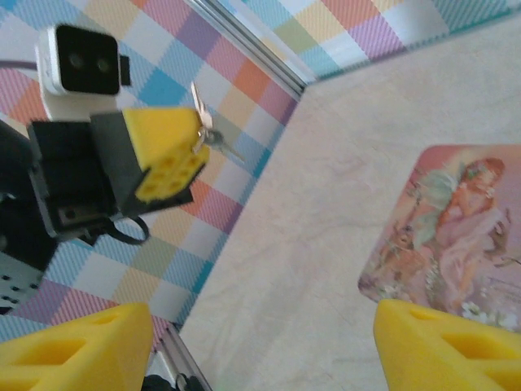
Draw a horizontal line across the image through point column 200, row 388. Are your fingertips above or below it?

In the image, the fingertips are above point column 200, row 388.

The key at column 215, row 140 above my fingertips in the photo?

Yes.

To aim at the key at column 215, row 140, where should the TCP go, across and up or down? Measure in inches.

1.0 inches left and 0.8 inches up to line up with the key at column 215, row 140.

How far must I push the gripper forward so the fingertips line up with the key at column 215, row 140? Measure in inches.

About 4.2 inches.

